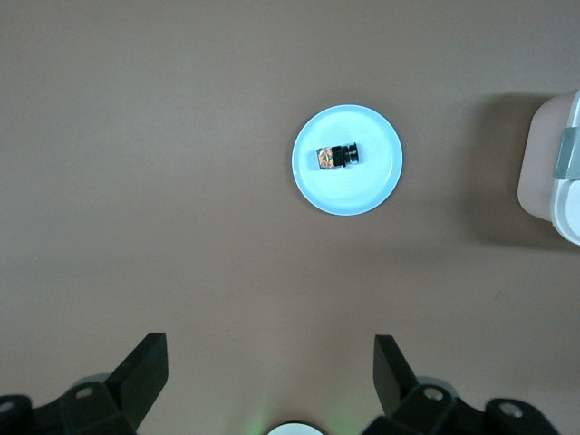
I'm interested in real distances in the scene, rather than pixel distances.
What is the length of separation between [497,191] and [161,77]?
2.017 ft

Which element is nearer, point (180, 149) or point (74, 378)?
point (180, 149)

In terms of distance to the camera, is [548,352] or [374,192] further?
[548,352]

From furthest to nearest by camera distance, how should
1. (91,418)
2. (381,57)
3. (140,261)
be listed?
(140,261)
(381,57)
(91,418)

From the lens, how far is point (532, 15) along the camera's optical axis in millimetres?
552

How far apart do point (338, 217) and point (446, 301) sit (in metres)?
0.256

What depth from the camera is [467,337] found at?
658mm

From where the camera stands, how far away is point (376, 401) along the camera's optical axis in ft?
2.279

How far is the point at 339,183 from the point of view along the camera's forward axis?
613 mm

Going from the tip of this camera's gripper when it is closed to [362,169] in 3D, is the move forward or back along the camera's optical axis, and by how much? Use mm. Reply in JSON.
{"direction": "forward", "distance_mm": 443}

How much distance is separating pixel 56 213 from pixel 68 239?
54mm

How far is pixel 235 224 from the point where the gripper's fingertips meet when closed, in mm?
494

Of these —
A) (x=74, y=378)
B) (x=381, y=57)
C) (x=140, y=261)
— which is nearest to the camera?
(x=381, y=57)

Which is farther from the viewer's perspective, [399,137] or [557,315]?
[557,315]

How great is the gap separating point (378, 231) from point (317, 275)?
0.449ft

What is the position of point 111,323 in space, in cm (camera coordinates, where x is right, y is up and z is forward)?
(-36.3, -20.4, 70.0)

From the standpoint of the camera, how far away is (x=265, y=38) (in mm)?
584

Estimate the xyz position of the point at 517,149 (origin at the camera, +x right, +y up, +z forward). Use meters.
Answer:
(0.382, 0.123, 0.590)

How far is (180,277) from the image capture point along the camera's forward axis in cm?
67.2

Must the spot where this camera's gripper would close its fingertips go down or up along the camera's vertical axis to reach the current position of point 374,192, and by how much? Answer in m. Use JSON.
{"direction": "up", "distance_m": 0.112}

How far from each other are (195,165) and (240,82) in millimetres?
165

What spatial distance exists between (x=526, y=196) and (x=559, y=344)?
307 millimetres

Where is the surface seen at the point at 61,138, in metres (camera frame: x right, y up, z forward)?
(-0.423, 0.152, 0.636)

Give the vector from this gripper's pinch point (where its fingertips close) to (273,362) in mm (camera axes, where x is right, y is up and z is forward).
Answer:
(-28, -216, 528)

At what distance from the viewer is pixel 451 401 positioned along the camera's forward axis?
0.102 m

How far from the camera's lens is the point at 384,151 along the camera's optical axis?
1.958 feet

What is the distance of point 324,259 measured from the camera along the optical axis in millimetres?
648
